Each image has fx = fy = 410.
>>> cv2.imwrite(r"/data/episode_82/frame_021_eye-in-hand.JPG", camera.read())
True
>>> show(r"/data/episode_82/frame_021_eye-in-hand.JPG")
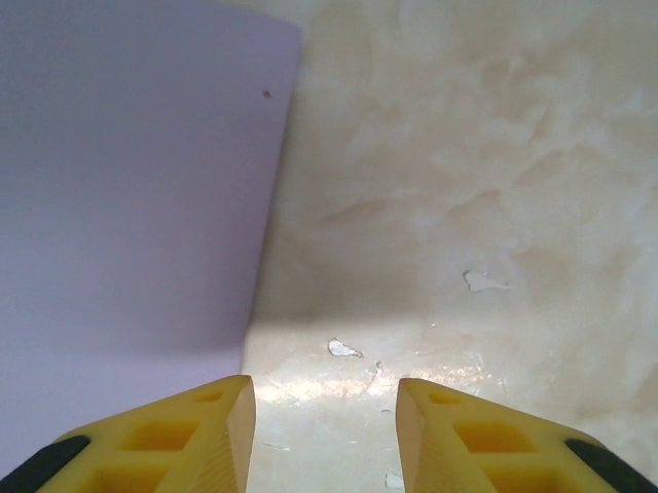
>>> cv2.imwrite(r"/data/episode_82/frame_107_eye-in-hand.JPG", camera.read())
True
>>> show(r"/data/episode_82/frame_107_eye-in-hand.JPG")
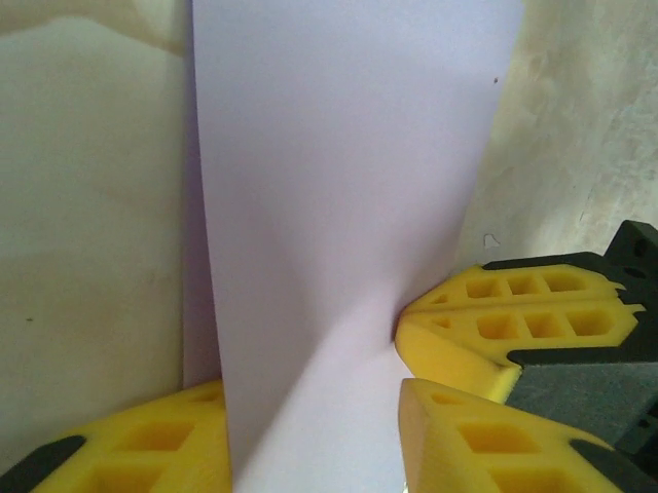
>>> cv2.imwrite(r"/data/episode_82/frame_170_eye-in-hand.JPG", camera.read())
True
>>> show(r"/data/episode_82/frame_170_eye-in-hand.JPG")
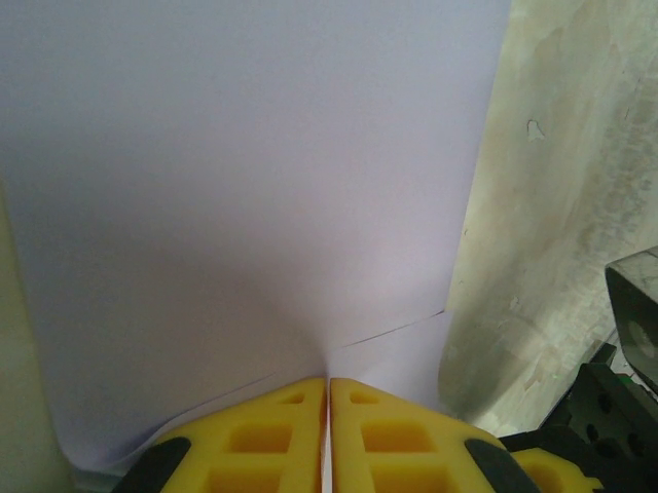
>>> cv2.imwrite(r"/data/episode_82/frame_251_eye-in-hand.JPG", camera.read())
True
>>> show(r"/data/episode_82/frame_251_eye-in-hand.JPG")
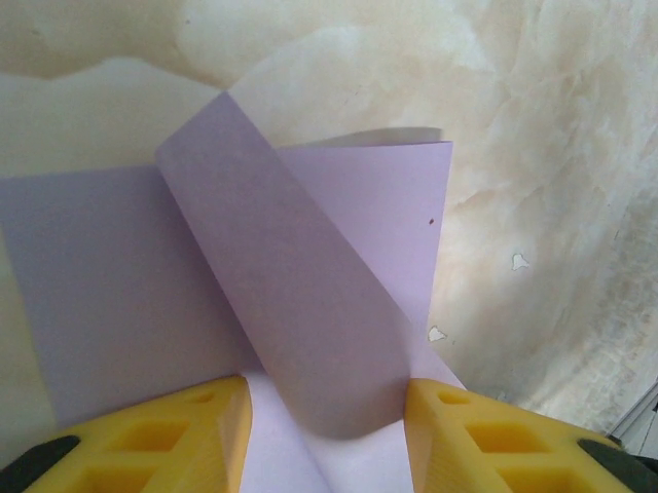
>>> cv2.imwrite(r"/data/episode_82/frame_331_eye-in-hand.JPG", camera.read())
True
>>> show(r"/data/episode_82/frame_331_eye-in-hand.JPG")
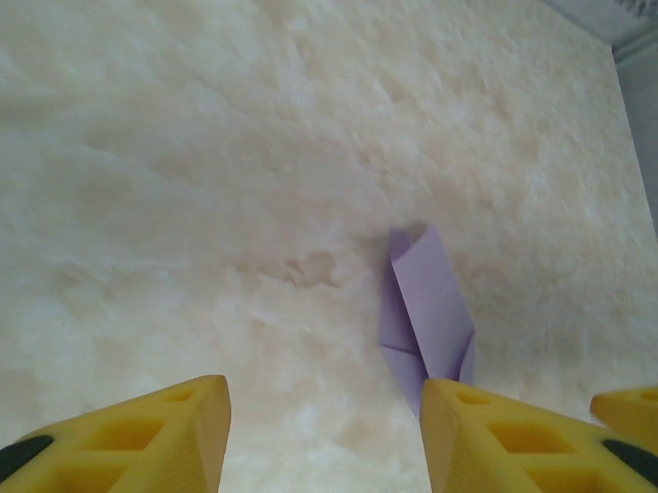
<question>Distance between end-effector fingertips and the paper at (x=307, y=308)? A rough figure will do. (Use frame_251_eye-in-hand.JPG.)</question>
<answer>About 0.03 meters</answer>
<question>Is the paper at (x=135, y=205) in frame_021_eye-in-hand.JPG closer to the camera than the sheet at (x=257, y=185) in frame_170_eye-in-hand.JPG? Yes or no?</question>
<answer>No</answer>
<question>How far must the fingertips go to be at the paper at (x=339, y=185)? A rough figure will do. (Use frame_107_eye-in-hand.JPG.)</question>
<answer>About 0.05 meters</answer>
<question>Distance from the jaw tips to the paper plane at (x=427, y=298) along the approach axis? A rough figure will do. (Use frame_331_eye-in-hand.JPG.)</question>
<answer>About 0.21 meters</answer>
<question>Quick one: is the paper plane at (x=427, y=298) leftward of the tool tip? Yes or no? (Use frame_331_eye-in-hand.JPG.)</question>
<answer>No</answer>
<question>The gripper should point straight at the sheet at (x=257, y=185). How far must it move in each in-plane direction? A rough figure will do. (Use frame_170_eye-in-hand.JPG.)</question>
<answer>0.01 meters left, 0.05 meters up</answer>
